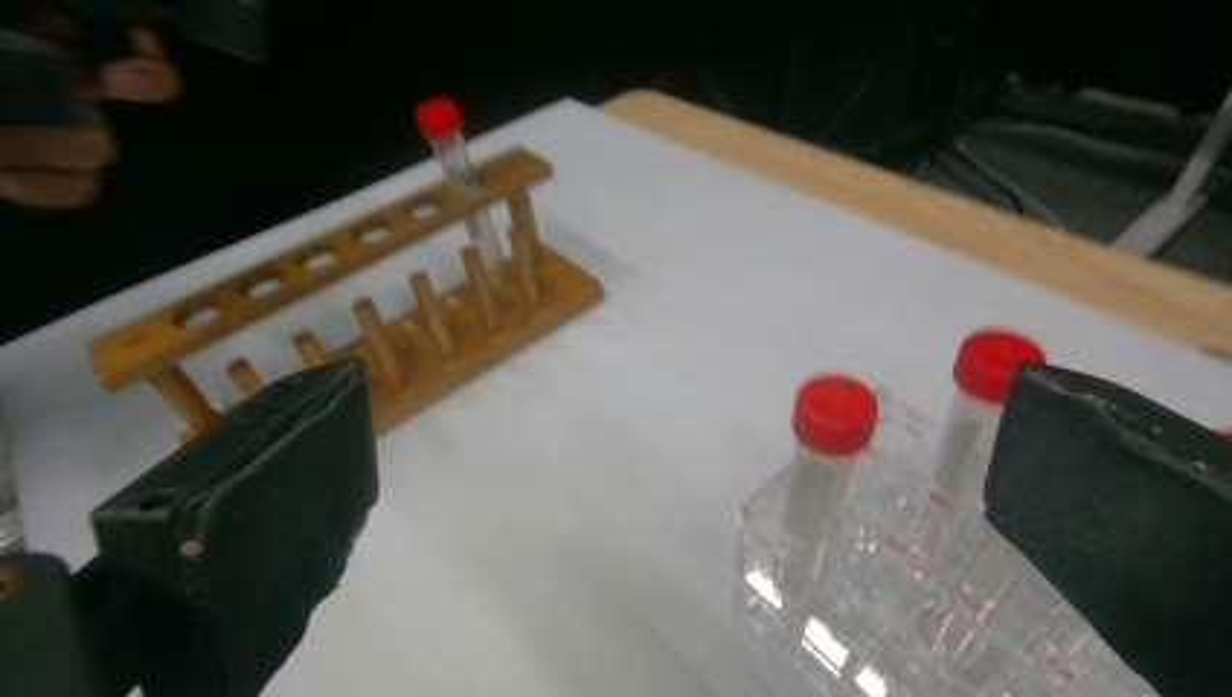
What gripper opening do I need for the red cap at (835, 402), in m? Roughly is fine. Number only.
0.02
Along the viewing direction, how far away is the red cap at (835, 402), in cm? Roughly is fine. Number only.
16
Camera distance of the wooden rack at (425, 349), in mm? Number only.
361
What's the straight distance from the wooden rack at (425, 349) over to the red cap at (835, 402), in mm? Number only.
258
